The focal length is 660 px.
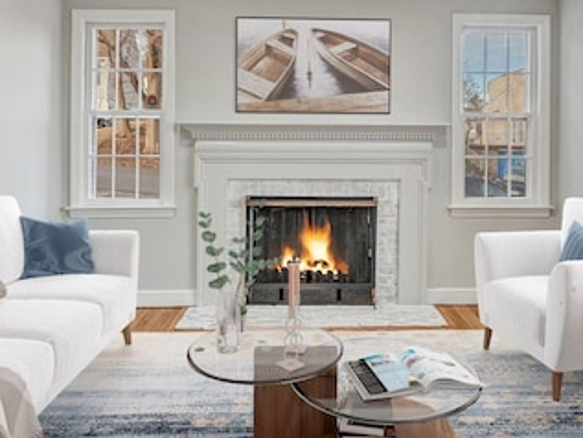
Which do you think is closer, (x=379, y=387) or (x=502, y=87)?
(x=379, y=387)

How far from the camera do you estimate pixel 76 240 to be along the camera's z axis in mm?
3883

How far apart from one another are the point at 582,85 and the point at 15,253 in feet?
13.1

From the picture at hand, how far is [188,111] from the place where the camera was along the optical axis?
5231 millimetres

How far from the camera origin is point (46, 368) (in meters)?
2.61

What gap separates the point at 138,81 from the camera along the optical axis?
5312 millimetres

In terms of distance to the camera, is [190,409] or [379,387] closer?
[379,387]

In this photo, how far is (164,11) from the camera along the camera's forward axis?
5.16m

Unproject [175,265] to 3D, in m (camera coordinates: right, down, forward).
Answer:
(-0.91, 0.37, 5.31)

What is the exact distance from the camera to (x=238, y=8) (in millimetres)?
5144

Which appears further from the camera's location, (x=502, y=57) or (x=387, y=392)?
(x=502, y=57)

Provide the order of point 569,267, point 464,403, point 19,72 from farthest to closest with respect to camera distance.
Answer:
point 19,72 → point 569,267 → point 464,403

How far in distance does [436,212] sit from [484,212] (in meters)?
0.39

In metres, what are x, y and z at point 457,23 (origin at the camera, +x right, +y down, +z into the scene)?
(1.32, -1.56, 5.12)

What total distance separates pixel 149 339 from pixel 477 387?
8.50 ft

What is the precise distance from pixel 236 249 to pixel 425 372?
10.0ft

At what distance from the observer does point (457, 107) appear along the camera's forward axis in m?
5.20

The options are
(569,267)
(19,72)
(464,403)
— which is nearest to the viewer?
(464,403)

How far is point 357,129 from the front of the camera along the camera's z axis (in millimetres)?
5102

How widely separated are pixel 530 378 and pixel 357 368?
4.65ft

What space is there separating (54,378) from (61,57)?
10.7 ft

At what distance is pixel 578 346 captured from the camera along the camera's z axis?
3.00 meters

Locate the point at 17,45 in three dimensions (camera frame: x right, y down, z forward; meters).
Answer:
(-1.82, -1.16, 4.53)
